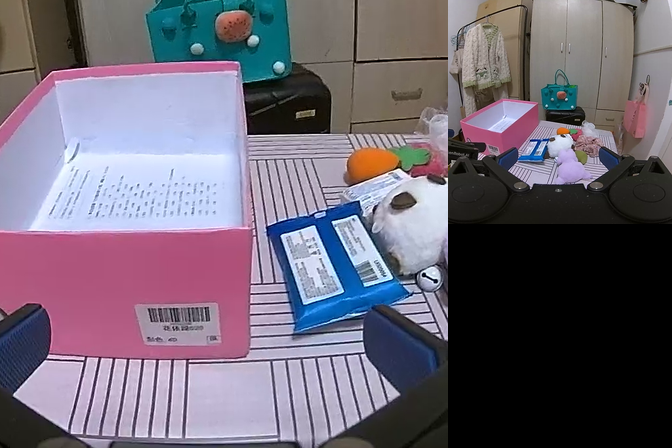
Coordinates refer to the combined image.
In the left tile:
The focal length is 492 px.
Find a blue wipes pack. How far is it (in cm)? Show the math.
Position in the image: (334, 266)
Endpoints: (283, 279), (380, 250)
Apparent span = √((380 − 283)² + (279 − 250)²) = 101 px
True span ≈ 7.6 cm
Distance = focal length × true span / apparent span = 492 × 7.6 / 101 = 37.0 cm
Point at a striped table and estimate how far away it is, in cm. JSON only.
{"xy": [197, 394], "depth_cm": 29.1}
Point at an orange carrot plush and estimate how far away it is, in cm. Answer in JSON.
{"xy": [374, 162], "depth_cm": 46.0}
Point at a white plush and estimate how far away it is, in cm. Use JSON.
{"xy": [426, 223], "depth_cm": 33.8}
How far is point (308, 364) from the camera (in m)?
0.30
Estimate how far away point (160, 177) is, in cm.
51.0
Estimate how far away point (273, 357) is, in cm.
31.3
